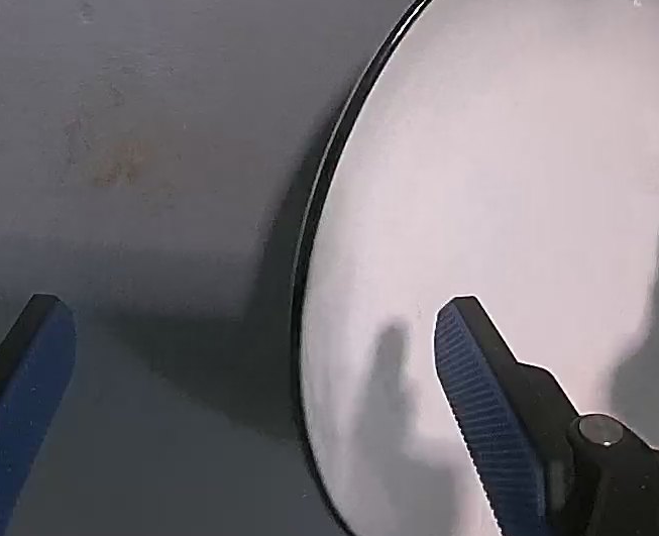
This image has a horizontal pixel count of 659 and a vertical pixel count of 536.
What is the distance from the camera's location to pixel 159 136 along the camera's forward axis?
4.93 inches

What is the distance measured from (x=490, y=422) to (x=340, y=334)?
0.043m

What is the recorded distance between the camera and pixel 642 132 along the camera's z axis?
0.502 feet

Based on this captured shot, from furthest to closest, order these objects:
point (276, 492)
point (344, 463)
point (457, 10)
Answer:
point (276, 492)
point (344, 463)
point (457, 10)

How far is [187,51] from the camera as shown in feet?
0.401

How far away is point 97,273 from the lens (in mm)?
129

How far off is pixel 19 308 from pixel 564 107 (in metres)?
0.136

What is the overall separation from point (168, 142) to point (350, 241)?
4.4 centimetres

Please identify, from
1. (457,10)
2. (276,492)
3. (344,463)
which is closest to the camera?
(457,10)

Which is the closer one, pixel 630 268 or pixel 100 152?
pixel 100 152

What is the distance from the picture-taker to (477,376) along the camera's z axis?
0.331 feet

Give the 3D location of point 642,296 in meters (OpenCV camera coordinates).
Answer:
(0.095, 0.012, 0.172)

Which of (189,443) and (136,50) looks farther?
(189,443)

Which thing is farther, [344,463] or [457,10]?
[344,463]

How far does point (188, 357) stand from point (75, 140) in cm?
5.5

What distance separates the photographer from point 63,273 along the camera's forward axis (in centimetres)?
12.6

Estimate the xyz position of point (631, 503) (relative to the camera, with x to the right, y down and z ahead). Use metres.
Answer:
(0.038, 0.031, 0.068)

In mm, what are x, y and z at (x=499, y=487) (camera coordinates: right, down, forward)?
(26, 34, 90)

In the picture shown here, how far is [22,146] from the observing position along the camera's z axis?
0.383 feet

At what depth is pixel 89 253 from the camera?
127 millimetres

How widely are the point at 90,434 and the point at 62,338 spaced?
44 mm

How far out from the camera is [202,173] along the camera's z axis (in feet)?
0.427
